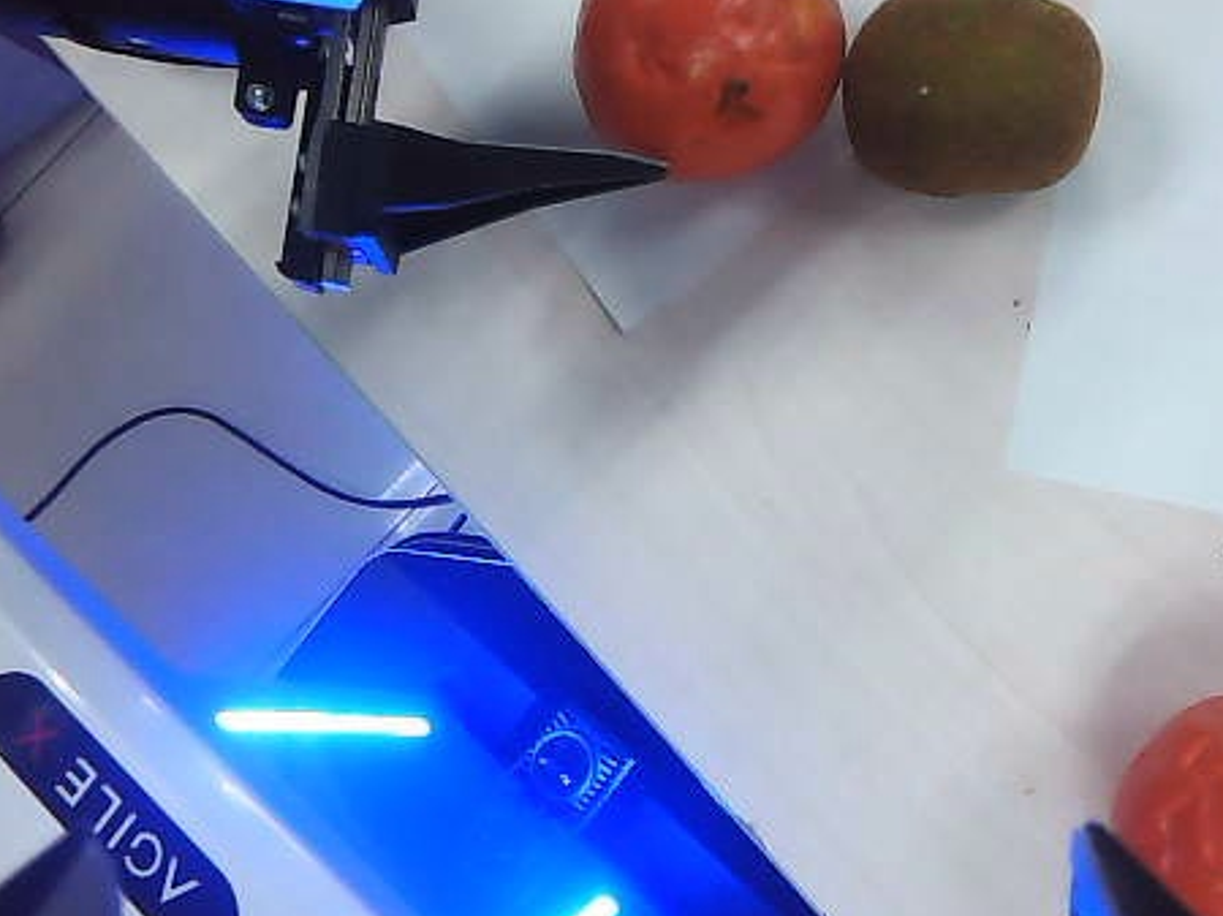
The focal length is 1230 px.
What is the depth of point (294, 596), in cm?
124.3
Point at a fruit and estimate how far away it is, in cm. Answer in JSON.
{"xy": [707, 42], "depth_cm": 32.6}
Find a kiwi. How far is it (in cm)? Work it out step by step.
Pixel: (974, 85)
Opposite edges: (843, 91), (1102, 91)
Apparent span = 1102 − 843 = 259 px
Real span ≈ 7.0 cm
Depth = focal length × real span ÷ apparent span = 1230 × 7.0 ÷ 259 = 33.2 cm
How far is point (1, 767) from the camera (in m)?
0.413
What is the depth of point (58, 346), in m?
1.373
